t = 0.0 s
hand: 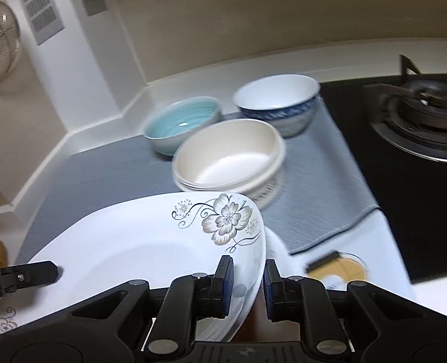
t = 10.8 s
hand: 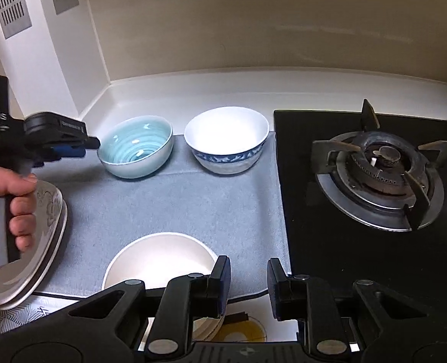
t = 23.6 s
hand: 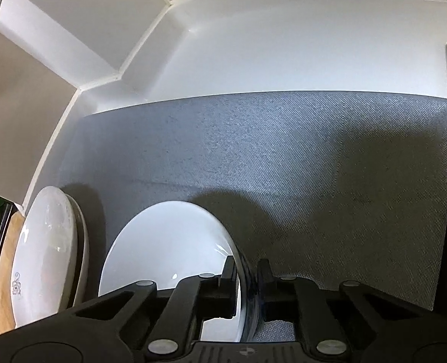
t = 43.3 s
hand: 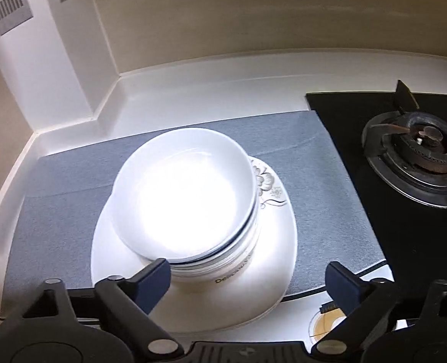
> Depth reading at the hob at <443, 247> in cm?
26 cm.
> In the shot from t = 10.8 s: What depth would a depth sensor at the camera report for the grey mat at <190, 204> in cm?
Estimated at 37 cm.
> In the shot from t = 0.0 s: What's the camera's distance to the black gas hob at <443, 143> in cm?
The depth is 27 cm.
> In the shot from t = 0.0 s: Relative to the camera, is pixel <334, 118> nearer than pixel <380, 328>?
no
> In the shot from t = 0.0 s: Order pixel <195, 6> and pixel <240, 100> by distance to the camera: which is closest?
Pixel <240, 100> sits closer.
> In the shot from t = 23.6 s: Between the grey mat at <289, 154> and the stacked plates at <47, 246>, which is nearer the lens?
The grey mat is closer to the camera.
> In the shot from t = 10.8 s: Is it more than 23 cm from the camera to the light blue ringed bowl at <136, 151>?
yes
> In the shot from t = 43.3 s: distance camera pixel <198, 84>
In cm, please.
About 55 cm.
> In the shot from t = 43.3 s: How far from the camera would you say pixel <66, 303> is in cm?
Looks like 7 cm.
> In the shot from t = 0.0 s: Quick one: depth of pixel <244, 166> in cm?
35 cm, roughly.
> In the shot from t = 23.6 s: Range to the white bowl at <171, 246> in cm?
Depth: 18 cm.
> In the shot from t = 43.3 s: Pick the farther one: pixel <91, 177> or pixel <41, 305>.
Pixel <91, 177>, it's more distant.
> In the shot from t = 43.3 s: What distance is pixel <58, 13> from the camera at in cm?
Close to 32 cm.
